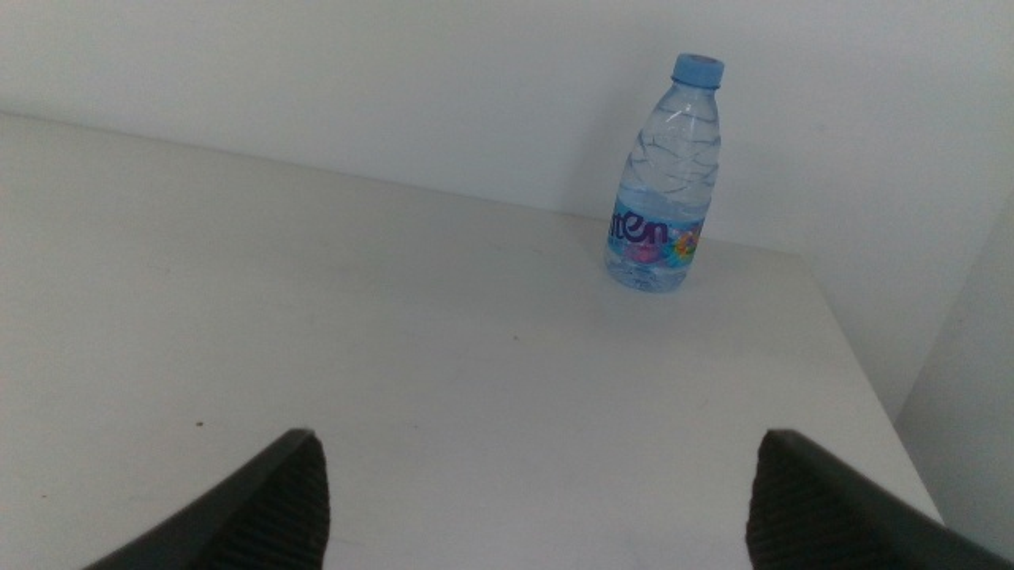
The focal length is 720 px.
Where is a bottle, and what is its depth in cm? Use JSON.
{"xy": [667, 181], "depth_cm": 49.8}
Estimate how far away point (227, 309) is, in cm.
44.3
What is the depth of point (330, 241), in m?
0.54
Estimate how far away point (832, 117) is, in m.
0.58
